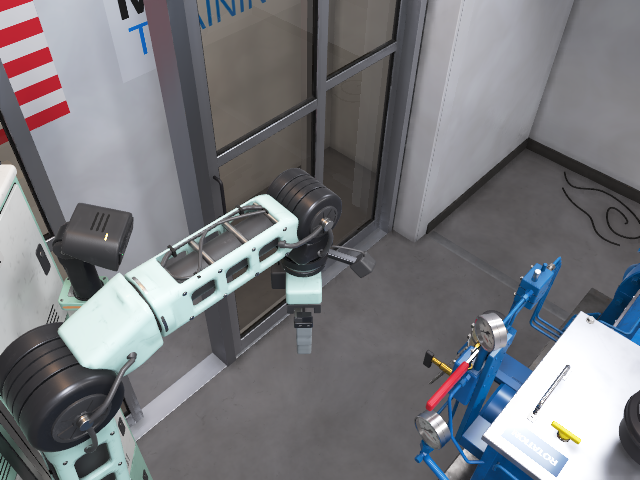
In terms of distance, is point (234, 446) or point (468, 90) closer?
point (234, 446)

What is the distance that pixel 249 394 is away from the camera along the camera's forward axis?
255.2cm

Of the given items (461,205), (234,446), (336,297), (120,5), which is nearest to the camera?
(120,5)

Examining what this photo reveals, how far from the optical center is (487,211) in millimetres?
3362

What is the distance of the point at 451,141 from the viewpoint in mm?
2846

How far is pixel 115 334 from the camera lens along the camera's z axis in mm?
601

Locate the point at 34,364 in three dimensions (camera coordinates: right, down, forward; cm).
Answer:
(-28.0, 12.2, 58.9)

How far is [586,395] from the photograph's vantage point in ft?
4.075

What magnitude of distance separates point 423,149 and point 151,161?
123.6cm

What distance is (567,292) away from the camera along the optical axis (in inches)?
117.04

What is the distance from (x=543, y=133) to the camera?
11.928 feet

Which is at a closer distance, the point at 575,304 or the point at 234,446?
the point at 234,446

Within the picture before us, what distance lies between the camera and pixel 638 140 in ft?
10.667

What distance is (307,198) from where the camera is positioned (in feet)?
2.330

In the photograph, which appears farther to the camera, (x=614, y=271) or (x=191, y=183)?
(x=614, y=271)

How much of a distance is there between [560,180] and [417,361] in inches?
62.87

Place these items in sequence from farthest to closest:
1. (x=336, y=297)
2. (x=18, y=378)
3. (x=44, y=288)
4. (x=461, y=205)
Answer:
(x=461, y=205), (x=336, y=297), (x=44, y=288), (x=18, y=378)

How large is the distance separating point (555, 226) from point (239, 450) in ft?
6.755

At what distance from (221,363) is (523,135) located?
2264mm

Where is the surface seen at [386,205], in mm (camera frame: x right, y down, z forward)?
(343, -178, 3101)

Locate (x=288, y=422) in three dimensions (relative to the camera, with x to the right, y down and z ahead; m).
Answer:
(-0.129, 0.749, 2.468)

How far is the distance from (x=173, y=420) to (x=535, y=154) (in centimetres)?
263.7

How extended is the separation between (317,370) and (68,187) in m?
1.293
